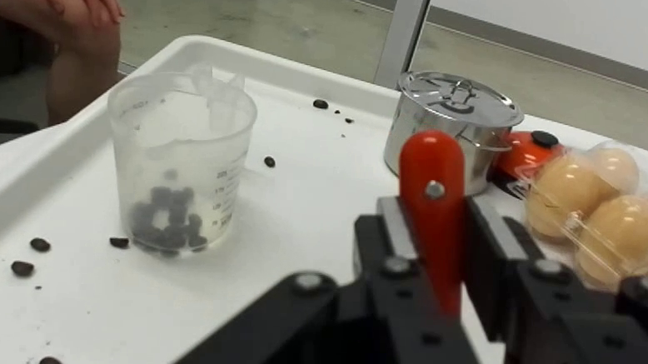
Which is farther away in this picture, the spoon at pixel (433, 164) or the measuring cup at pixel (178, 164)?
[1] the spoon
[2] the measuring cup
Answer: 2
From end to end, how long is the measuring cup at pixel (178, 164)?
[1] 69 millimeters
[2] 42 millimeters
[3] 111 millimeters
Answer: 3
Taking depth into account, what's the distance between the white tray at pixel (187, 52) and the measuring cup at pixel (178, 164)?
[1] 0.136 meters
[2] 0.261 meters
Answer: 2
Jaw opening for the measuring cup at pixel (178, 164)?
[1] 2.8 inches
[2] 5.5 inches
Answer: 1
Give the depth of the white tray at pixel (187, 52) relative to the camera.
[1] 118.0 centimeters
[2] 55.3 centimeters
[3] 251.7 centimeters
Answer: 2
